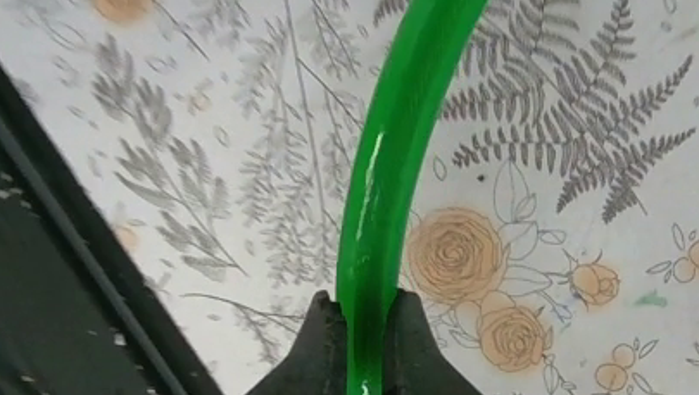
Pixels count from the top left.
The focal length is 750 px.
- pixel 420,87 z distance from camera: 131 millimetres
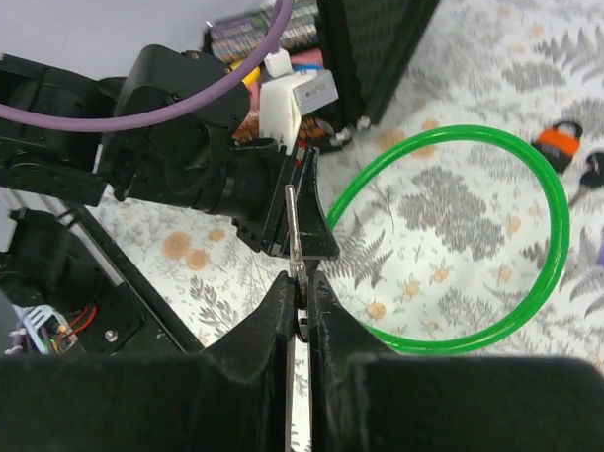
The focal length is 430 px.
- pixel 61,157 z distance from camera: 264 millimetres
